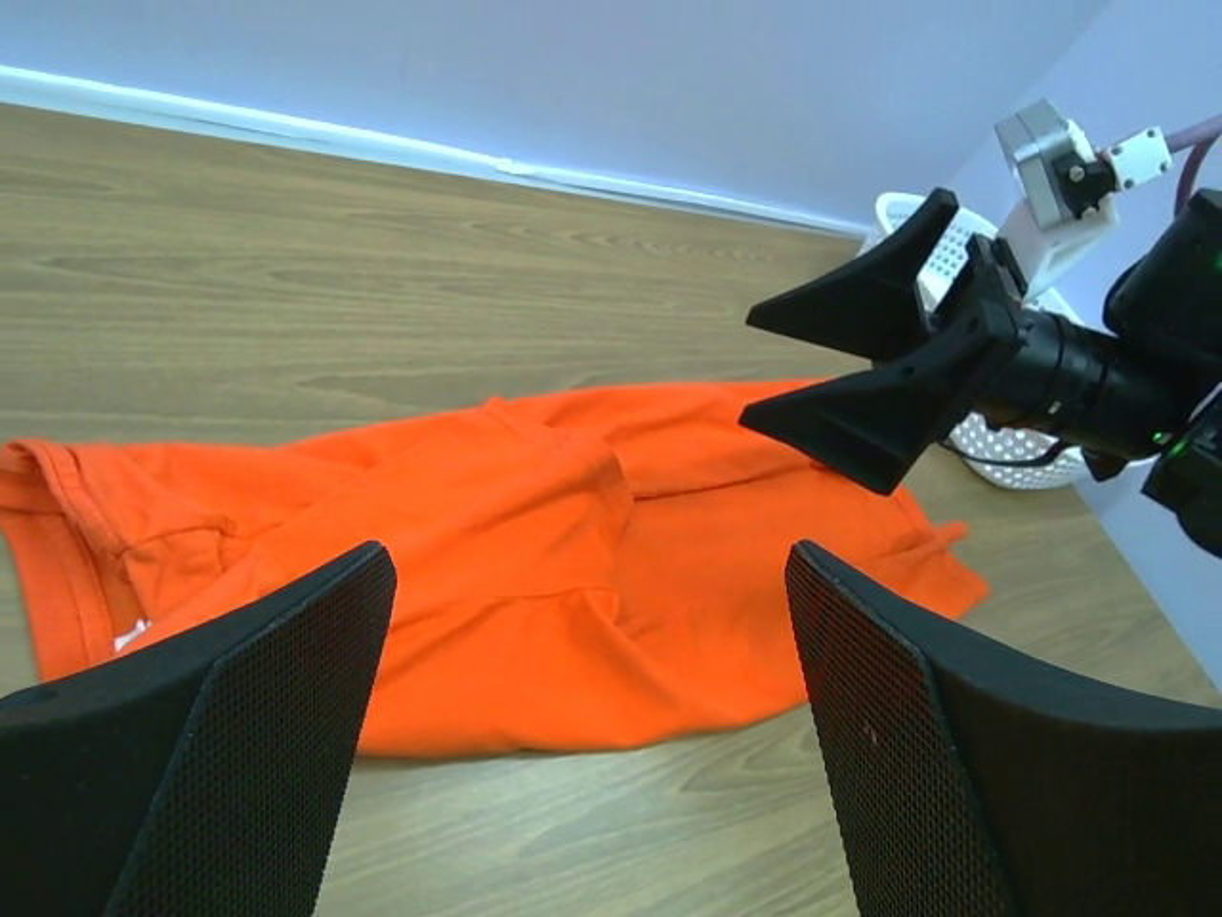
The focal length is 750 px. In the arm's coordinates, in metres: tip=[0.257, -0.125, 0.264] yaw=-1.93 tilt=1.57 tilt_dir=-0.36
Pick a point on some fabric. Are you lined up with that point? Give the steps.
Fabric: pixel (592, 539)
Going straight down, the gripper lands at: (372, 837)
Gap right in the image ≈ 0.097 m
Gap up in the image ≈ 0.179 m
Image right, in the arm's axes = (cos(yaw), sin(yaw)) = (cos(-1.93), sin(-1.93)) = (-0.352, -0.936)
Image up, in the arm's axes = (-sin(yaw), cos(yaw)) = (0.936, -0.352)
Move = gap right · image right + gap up · image up = 0.097 · (-0.352, -0.936) + 0.179 · (0.936, -0.352) = (0.133, -0.154) m
New position = tip + move = (0.257, -0.125) + (0.133, -0.154) = (0.390, -0.279) m
Distance to move = √(0.133² + (-0.154)²) = 0.203 m
Lined up (within 0.02 m)? 0.203 ≥ 0.02, so no
